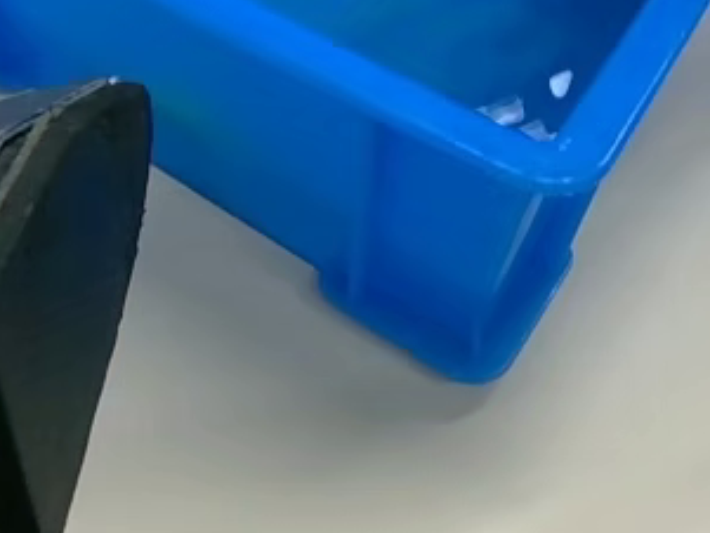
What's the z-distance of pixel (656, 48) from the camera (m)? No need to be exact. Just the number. 0.17
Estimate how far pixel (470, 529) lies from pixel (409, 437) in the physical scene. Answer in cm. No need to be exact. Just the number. 2
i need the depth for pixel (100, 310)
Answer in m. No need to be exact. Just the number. 0.08
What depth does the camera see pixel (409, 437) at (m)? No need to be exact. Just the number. 0.21
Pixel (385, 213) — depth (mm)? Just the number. 187
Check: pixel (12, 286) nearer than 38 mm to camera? no
